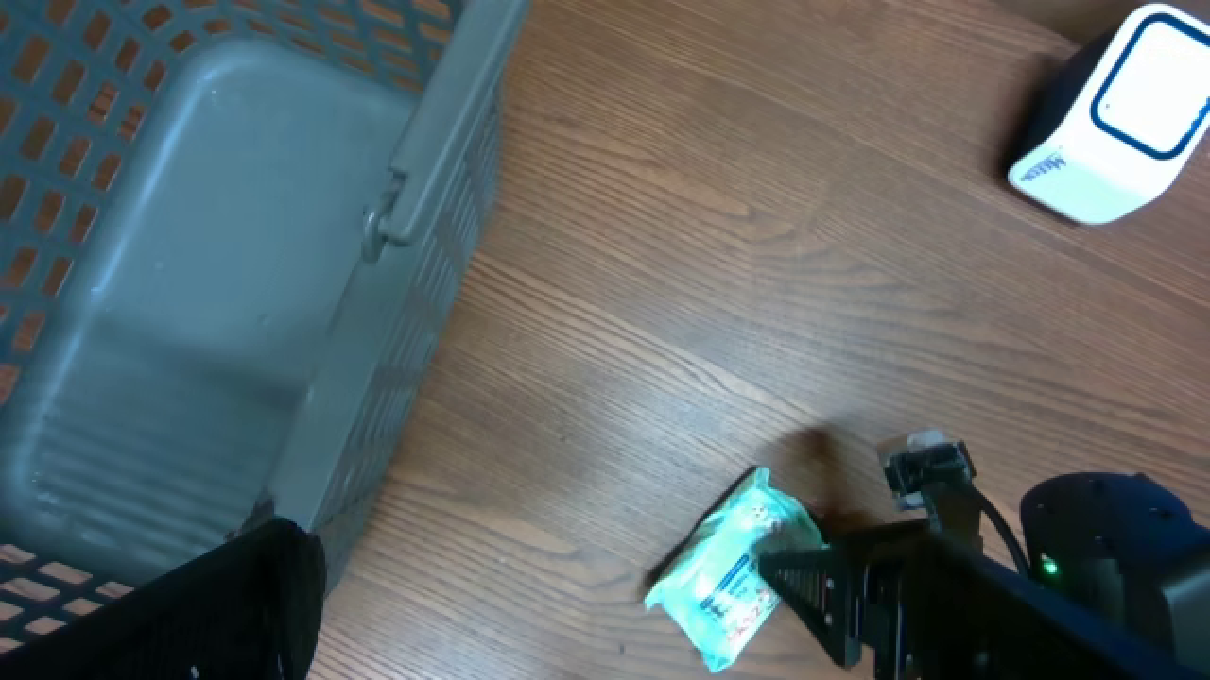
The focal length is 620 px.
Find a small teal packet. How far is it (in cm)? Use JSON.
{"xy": [711, 592], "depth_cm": 41.7}
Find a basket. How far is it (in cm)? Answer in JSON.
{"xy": [250, 140], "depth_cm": 44.0}
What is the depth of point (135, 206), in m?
0.425
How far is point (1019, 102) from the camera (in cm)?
49.6
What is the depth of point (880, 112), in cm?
48.7
